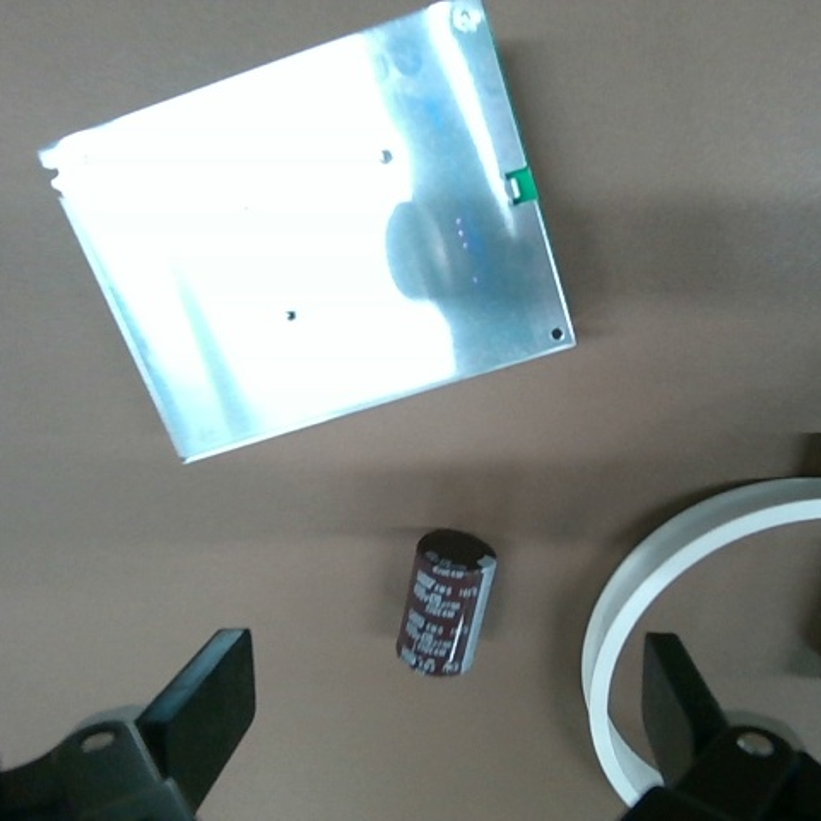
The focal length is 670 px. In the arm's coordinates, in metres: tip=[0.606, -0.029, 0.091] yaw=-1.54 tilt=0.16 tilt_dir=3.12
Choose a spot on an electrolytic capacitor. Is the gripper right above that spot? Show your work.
Electrolytic capacitor: pixel (448, 604)
Going straight down, the gripper lands at: (464, 517)
Gap right in the picture ≈ -0.005 m
Gap up in the picture ≈ -0.021 m
Picture right, in the arm's axes = (cos(yaw), sin(yaw)) = (cos(-1.54), sin(-1.54)) = (0.031, -1.000)
Picture up, in the arm's axes = (-sin(yaw), cos(yaw)) = (1.000, 0.031)
Move = gap right * picture right + gap up * picture up = -0.005 * (0.031, -1.000) + (-0.021) * (1.000, 0.031) = (-0.021, 0.004) m
Goal = tip + move = (0.606, -0.029) + (-0.021, 0.004) = (0.585, -0.025) m
Length of the move = sqrt((-0.021)^2 + 0.004^2) = 0.021 m
Lined up (within 0.02 m)? 0.021 >= 0.02, so no
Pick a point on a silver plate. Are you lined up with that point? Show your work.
Silver plate: pixel (305, 240)
Going straight down, the gripper lands at: (464, 517)
Gap right in the picture ≈ -0.041 m
Gap up in the picture ≈ 0.104 m
Picture right, in the arm's axes = (cos(yaw), sin(yaw)) = (cos(-1.54), sin(-1.54)) = (0.031, -1.000)
Picture up, in the arm's axes = (-sin(yaw), cos(yaw)) = (1.000, 0.031)
Move = gap right * picture right + gap up * picture up = -0.041 * (0.031, -1.000) + 0.104 * (1.000, 0.031) = (0.103, 0.044) m
Goal = tip + move = (0.606, -0.029) + (0.103, 0.044) = (0.709, 0.015) m
Length of the move = sqrt(0.103^2 + 0.044^2) = 0.112 m
Lined up (within 0.02 m)? 0.112 >= 0.02, so no
